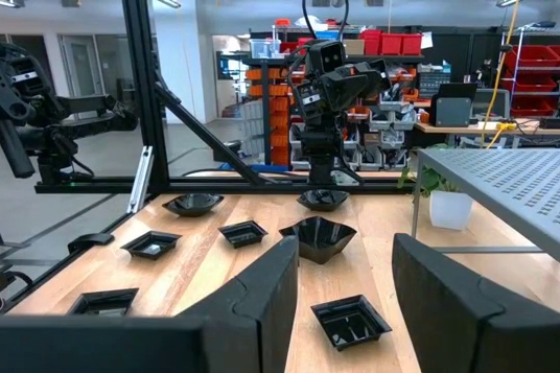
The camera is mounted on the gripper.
A grasp on the glossy black mini plate at (353, 324) requires a jaw opening of about 0.059 m.
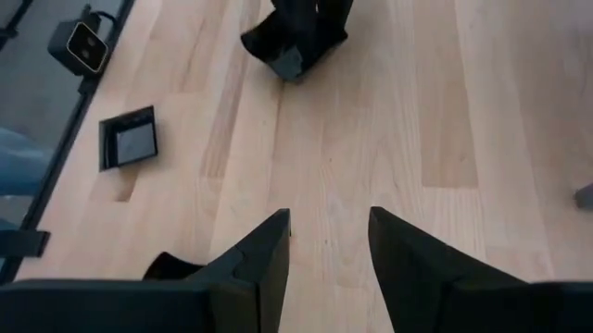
A grasp on the small glossy black square plate requires a jaw opening of about 0.059 m.
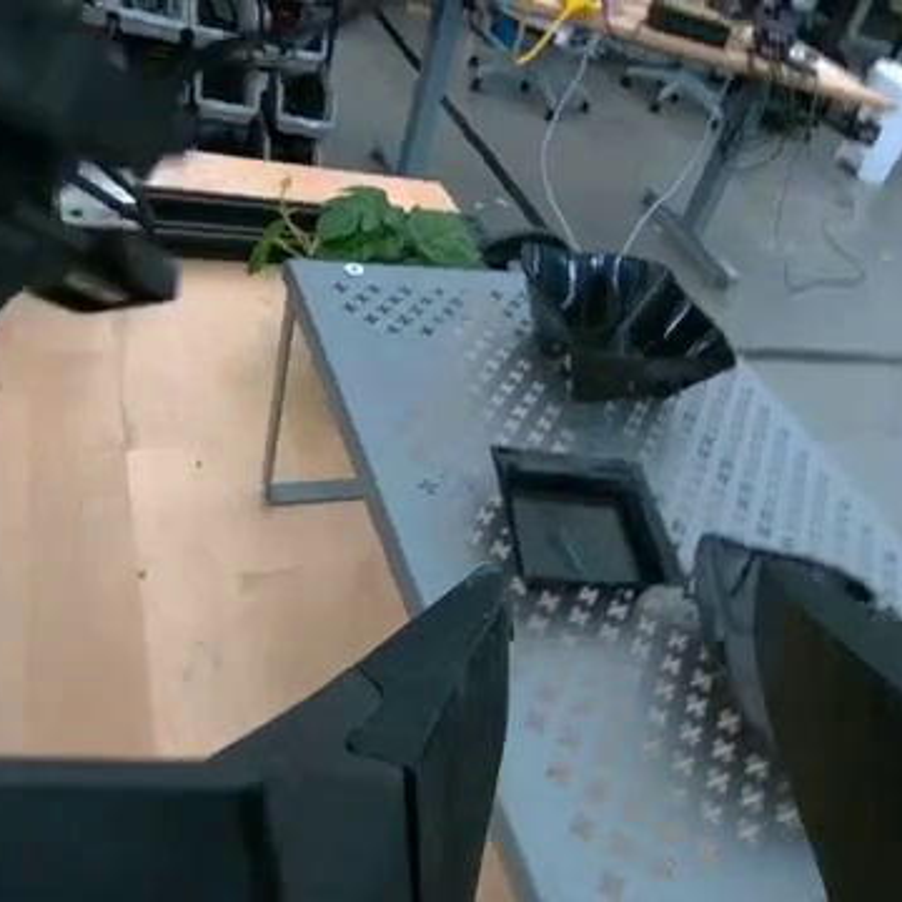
A grasp on the square plate requires a jaw opening of about 0.057 m.
